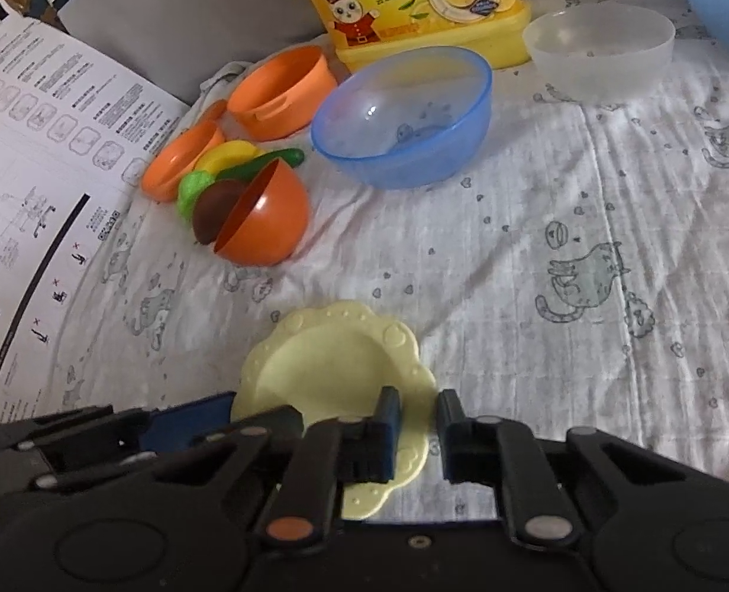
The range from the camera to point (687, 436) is 12.1 cm.
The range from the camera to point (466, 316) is 18.6 cm.
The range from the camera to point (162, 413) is 17.3 cm.
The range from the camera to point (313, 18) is 41.4 cm.
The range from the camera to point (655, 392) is 13.5 cm.
